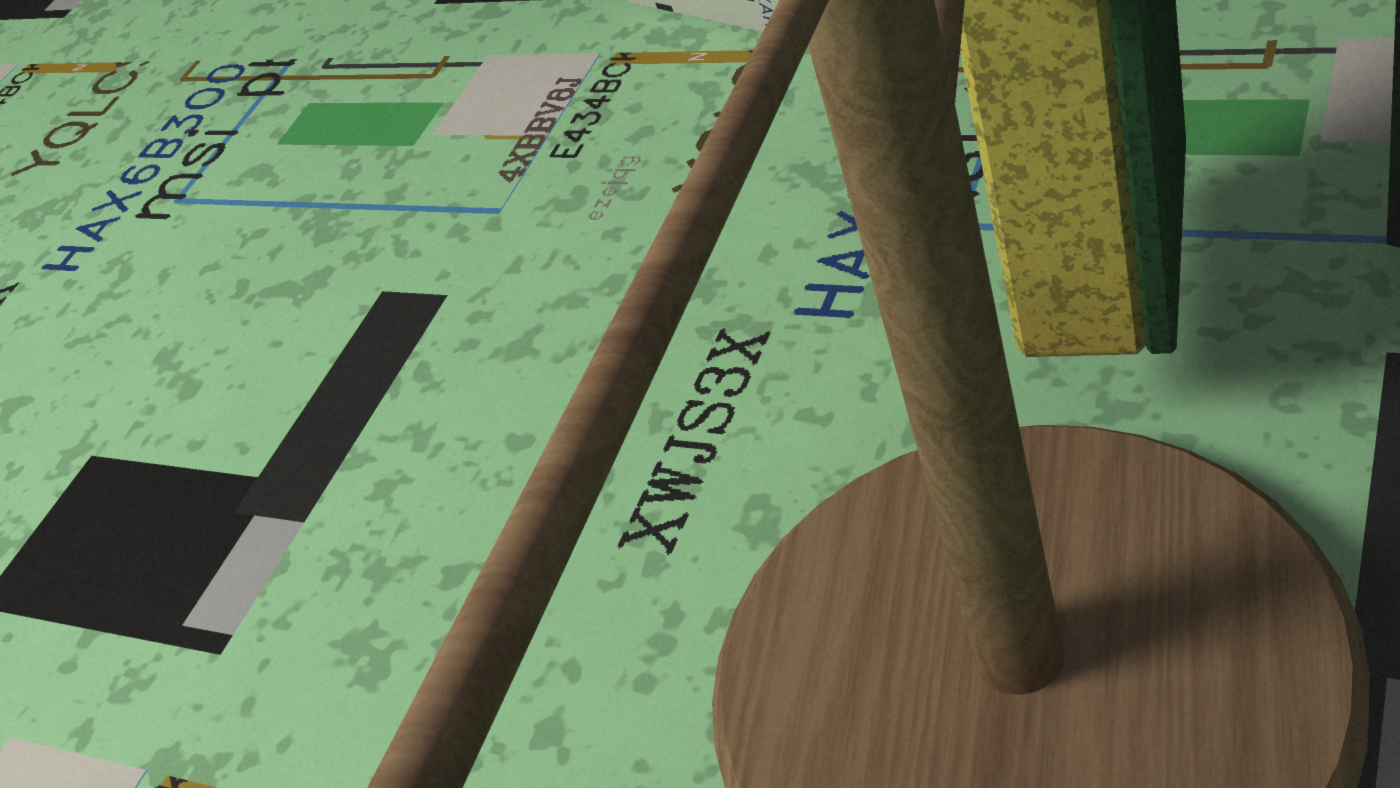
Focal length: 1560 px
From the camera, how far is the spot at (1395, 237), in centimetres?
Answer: about 37.2cm
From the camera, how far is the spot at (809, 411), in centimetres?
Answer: about 39.1cm
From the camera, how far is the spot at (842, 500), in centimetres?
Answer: about 34.9cm
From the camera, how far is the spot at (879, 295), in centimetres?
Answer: about 23.6cm
